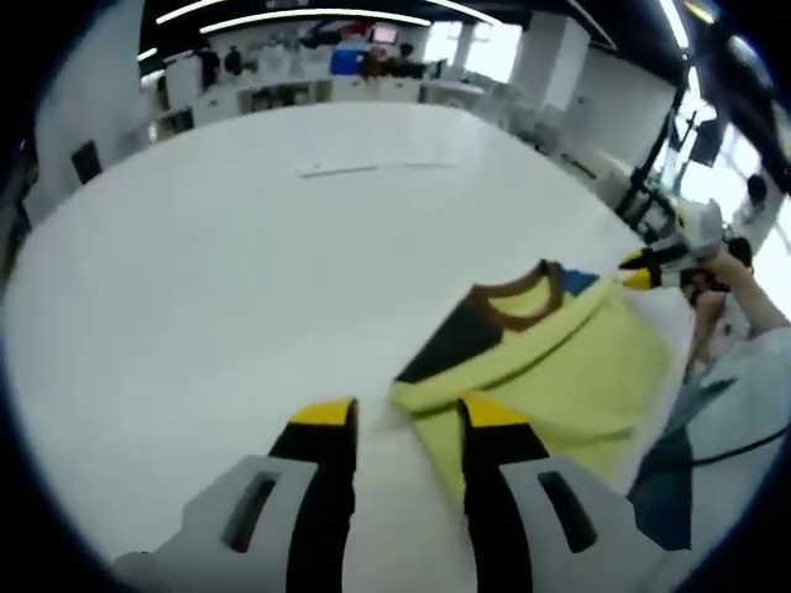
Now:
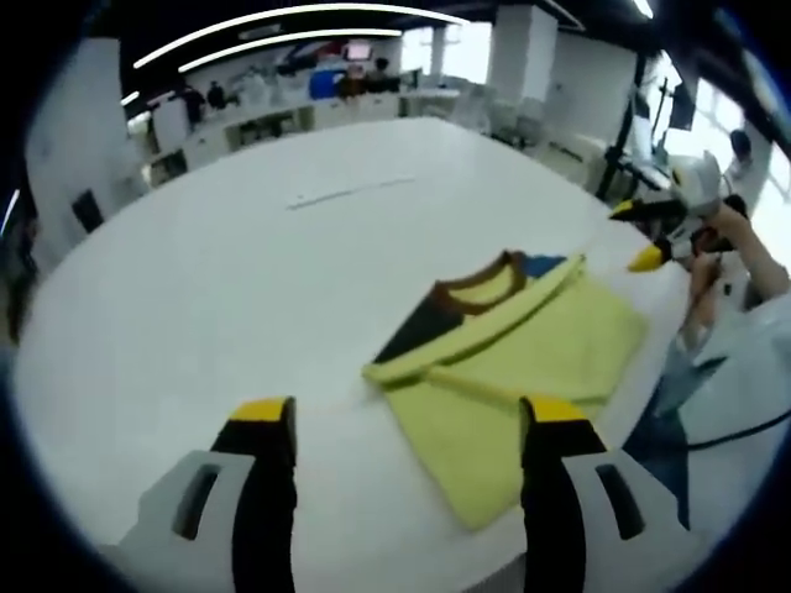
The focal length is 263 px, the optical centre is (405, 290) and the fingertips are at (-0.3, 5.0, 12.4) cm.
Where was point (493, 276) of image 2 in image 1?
[531, 286]
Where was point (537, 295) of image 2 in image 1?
[575, 316]
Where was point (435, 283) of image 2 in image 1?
[473, 286]
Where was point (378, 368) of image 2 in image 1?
[411, 388]
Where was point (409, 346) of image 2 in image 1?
[445, 362]
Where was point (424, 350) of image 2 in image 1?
[463, 369]
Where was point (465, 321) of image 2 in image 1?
[505, 338]
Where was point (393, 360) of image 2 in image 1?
[429, 378]
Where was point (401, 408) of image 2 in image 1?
[432, 438]
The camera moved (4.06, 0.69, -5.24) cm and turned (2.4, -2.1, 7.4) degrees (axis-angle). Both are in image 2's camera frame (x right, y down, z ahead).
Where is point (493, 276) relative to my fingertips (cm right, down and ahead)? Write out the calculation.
In image 1: (531, 286)
Lens distortion: too large to triangulate
Depth by eye ≈ 32.5 cm
Right of the camera ≈ 11.4 cm
Down from the camera ≈ -1.8 cm
Offset = (right, down, depth) − fingertips = (11.4, -1.8, 32.5) − (-0.3, 5.0, 12.4) = (11.7, -6.8, 20.1) cm
Between the fingers? no
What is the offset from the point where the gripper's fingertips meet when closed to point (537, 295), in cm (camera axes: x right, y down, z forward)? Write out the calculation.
In image 1: (575, 316)
Lens distortion: too large to triangulate
Depth by eye ≈ 28.9 cm
Right of the camera ≈ 15.9 cm
Down from the camera ≈ 0.7 cm
Offset = (right, down, depth) − fingertips = (15.9, 0.7, 28.9) − (-0.3, 5.0, 12.4) = (16.2, -4.3, 16.5) cm
Between the fingers? no
